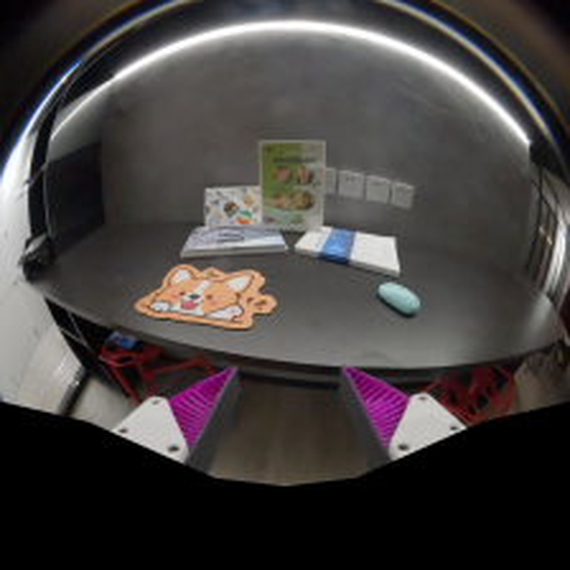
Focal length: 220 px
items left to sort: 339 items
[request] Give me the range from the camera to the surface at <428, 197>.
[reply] 0.679 m
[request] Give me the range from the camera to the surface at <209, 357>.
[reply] 0.326 m
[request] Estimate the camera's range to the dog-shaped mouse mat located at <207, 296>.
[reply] 0.424 m
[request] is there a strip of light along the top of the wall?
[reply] yes, a bright white strip of light runs along the top.
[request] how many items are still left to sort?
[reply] there are 339 items left to sort.
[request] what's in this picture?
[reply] a wide fisheye view of a dark desk against a grey wall with a cartoon dog mat, a teal mouse-like object and some books or papers on it, and two gripper fingers in front.
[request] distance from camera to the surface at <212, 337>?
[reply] 0.342 m
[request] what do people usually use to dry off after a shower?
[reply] a towel
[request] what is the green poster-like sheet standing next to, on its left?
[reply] a white card with colourful pictures
